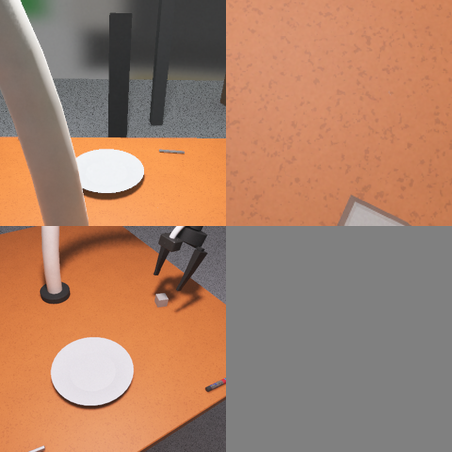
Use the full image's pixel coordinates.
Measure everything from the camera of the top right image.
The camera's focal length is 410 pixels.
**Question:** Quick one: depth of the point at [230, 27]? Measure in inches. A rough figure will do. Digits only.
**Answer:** 8

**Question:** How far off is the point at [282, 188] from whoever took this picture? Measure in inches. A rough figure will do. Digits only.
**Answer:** 8

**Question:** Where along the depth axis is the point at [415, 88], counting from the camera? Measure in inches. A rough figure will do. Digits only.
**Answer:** 8

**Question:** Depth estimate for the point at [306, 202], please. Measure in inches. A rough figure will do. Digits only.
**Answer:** 8

